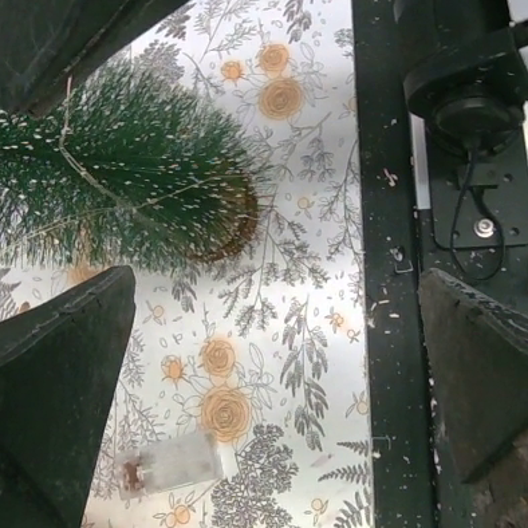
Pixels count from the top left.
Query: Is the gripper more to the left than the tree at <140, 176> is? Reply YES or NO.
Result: NO
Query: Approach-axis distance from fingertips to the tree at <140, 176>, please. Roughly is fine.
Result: 0.09m
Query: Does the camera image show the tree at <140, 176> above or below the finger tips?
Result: above
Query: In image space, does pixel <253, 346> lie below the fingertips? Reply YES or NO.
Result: YES
